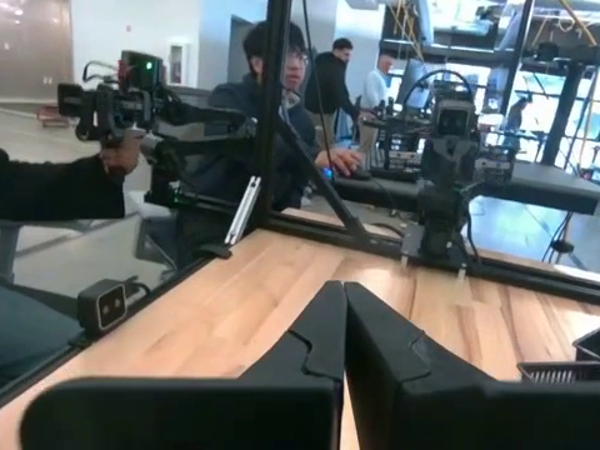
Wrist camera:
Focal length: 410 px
**Question:** Say how far pixel [318, 264] is from pixel [216, 405]. I need it in cm. Roughly is fine.
**Answer:** 69 centimeters

**Question:** Say how far pixel [263, 238] is from pixel [575, 319]. I need it in cm. Roughly is fine.
**Answer:** 56 centimeters

**Question:** Say how far pixel [428, 346] is from pixel [300, 266]. I need it in cm. Roughly is fine.
**Answer:** 63 centimeters

**Question:** Tell me how far into the scene pixel [300, 266] sits, measured from the camera. I need it in cm. Roughly is fine.
**Answer:** 70 centimeters

**Question:** Of the two, pixel [318, 264] and pixel [216, 405], which is closest to the camera?
**Answer:** pixel [216, 405]

**Question:** What's nearer the camera in this picture, pixel [263, 238] or pixel [558, 110]?
**Answer:** pixel [263, 238]

**Question:** which is nearer, pixel [428, 346] or pixel [575, 319]
**Answer:** pixel [428, 346]

